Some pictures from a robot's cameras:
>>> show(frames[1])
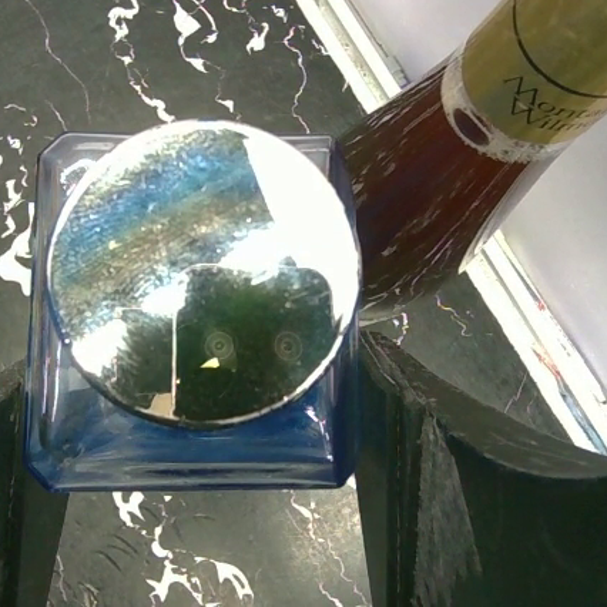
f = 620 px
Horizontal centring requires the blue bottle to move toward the right.
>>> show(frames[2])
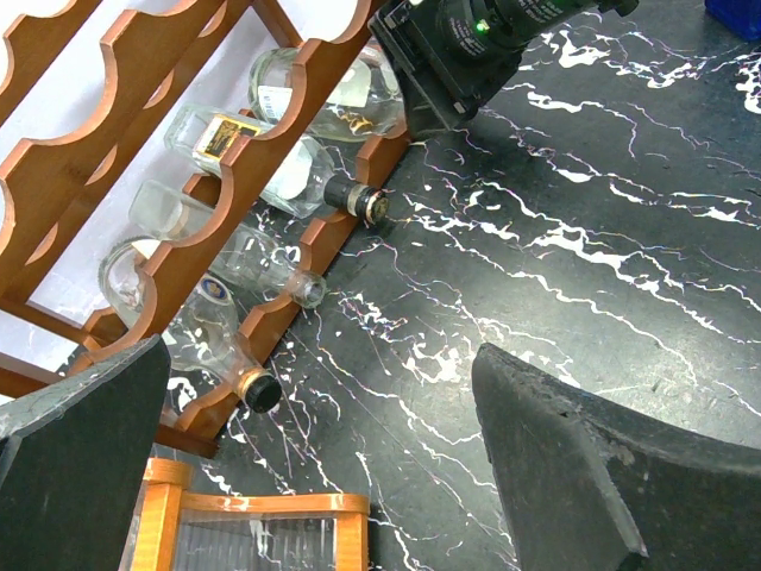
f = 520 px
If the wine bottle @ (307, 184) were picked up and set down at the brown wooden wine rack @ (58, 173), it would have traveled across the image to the left.
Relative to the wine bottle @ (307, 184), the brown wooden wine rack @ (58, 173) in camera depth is closer.
